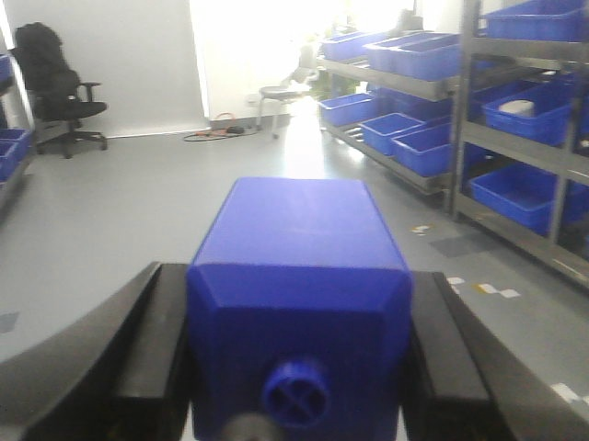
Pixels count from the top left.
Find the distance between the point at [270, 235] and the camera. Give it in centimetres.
9.4 centimetres
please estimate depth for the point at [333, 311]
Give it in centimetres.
7.6 centimetres
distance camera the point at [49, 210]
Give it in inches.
108.7 inches
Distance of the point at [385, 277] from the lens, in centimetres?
8.1 centimetres
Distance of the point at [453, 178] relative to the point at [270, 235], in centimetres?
234.0 centimetres
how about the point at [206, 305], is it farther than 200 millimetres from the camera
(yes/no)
No
